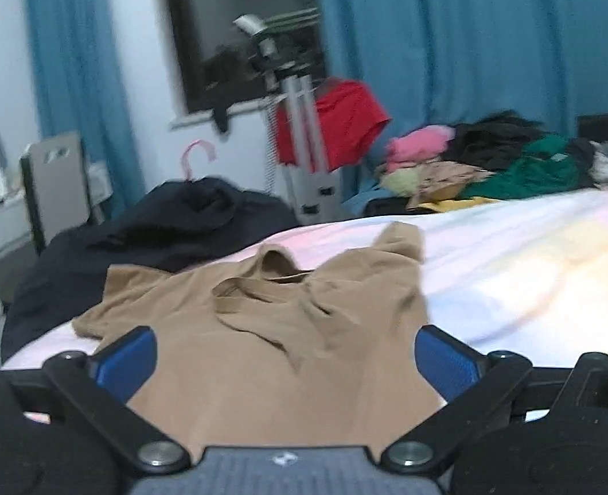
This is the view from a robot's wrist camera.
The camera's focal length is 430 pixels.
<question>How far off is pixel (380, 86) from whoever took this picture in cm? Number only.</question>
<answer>151</answer>
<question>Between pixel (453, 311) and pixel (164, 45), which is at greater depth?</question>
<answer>pixel (164, 45)</answer>
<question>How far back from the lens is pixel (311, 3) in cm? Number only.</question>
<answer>169</answer>
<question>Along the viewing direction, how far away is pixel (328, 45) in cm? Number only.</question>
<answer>150</answer>
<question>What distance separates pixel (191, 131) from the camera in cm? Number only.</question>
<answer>187</answer>
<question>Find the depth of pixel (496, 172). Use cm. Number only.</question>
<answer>125</answer>
